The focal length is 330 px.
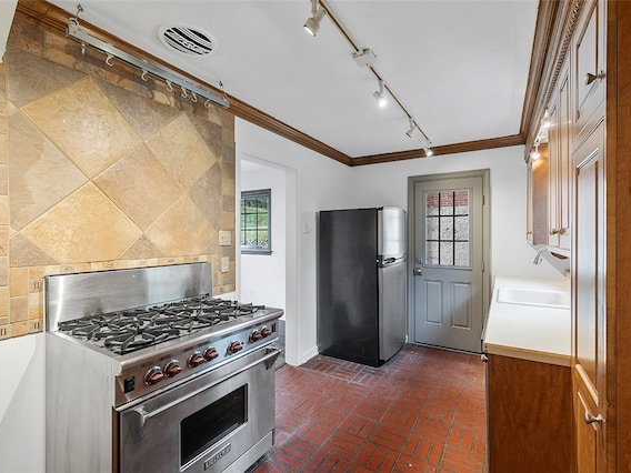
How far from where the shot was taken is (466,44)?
1816mm

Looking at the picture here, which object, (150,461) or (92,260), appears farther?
(92,260)

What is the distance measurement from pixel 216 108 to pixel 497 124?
8.40 ft

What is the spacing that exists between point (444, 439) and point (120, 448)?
1.98 m

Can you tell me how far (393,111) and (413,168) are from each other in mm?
1475

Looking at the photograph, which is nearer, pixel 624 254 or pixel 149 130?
pixel 624 254

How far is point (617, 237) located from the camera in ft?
2.79

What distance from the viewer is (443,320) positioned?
13.0 ft

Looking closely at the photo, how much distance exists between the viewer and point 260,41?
1.79 metres

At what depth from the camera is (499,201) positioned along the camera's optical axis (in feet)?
12.0

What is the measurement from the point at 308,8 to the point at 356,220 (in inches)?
88.0

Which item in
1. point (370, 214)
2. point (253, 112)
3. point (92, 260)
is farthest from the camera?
point (370, 214)

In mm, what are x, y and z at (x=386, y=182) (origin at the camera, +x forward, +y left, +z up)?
(4336, -927, 706)

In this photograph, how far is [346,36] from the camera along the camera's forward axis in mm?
1702

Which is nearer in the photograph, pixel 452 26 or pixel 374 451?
pixel 452 26

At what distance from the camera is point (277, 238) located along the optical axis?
17.2ft

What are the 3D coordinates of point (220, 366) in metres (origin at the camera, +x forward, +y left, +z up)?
(1.69, 0.48, -0.66)

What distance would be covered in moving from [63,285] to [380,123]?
8.86 ft

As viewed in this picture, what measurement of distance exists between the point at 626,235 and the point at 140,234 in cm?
219

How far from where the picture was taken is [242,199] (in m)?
5.54

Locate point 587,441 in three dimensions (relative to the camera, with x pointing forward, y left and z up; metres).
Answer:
(1.09, -0.90, -0.68)

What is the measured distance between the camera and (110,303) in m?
1.85

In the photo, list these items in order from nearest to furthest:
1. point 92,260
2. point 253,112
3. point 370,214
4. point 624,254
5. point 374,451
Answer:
point 624,254, point 92,260, point 374,451, point 253,112, point 370,214
